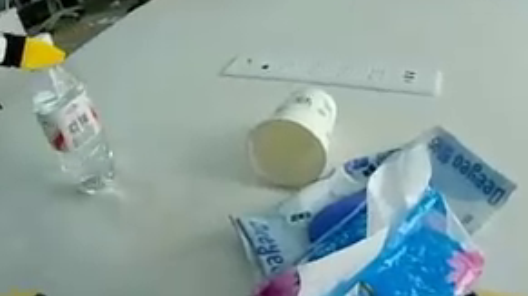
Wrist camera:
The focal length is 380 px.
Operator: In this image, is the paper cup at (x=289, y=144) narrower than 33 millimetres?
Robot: No
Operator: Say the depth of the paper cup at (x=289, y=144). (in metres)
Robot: Around 0.335 metres
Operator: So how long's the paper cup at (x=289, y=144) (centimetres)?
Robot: Around 9.3 centimetres
